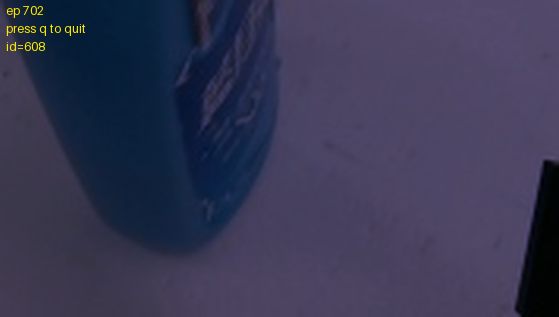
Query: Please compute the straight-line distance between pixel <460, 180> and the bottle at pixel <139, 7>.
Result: That's roughly 14.3 cm.
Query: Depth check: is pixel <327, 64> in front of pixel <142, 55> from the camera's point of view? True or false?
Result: False.
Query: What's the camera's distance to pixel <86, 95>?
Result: Maybe 14.4 cm.
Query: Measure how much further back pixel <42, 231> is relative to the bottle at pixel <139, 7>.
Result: Depth difference is 9.7 cm.
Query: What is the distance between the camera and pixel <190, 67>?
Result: Roughly 14.8 cm from the viewpoint.
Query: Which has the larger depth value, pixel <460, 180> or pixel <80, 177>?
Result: pixel <460, 180>
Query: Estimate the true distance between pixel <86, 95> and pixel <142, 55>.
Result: My estimate is 1.8 cm.
